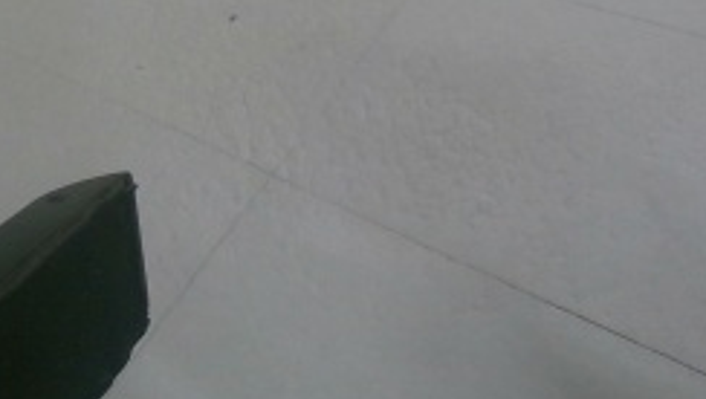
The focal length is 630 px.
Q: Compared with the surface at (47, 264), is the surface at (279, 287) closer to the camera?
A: no
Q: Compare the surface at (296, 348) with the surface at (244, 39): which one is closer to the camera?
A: The nearer one is the surface at (296, 348).
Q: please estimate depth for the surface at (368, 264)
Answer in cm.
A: It's 16.1 cm away.
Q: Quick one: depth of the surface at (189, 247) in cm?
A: Its depth is about 17.3 cm.
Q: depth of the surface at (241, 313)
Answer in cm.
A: Depth: 16.0 cm.
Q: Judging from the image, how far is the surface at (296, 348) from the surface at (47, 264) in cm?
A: Somewhere around 9.0 cm.
